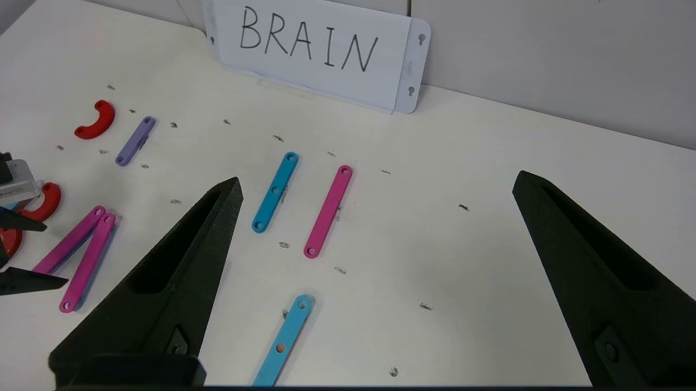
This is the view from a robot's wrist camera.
farther from camera: the loose red curve at (106,121) or the spot at pixel (634,153)? Answer in a sentence. Don't guess: give 'can't see it' if it isn't shown.
Answer: In terms of distance to the camera, between the loose red curve at (106,121) and the spot at pixel (634,153) the larger belongs to the loose red curve at (106,121).
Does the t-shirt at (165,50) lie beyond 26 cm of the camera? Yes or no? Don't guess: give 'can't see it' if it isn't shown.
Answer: can't see it
Find a purple bar and give the pixel. Don't guess: give 'can't see it' if it isn't shown.
Answer: (134,140)
What distance is the spot at pixel (300,44) from the camera at? Tell me briefly.
Answer: The spot at pixel (300,44) sits 49.4 cm from the camera.
